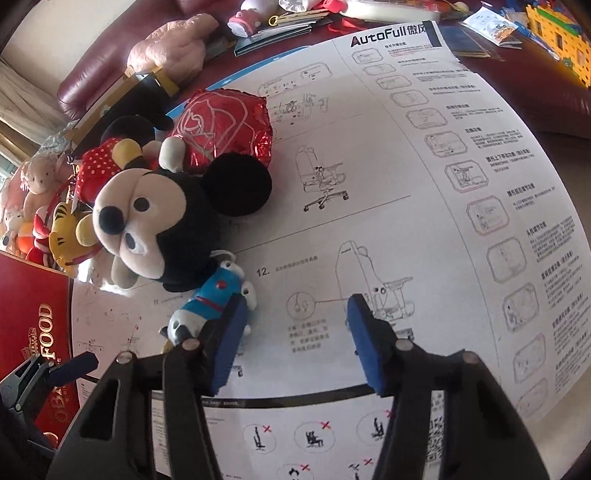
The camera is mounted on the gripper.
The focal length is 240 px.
The depth of the spot at pixel [426, 92] minus the depth of the spot at pixel [491, 311] comes out to 8.1 cm.
Seen from the camera, the spot at pixel [209, 96] lies at a depth of 17.8 cm.
From the camera's viewpoint, the closer of the spot at pixel [97, 252] and the spot at pixel [392, 342] is the spot at pixel [392, 342].
With the spot at pixel [246, 342] set to zero depth, the spot at pixel [325, 136] sits at 4.7 cm.
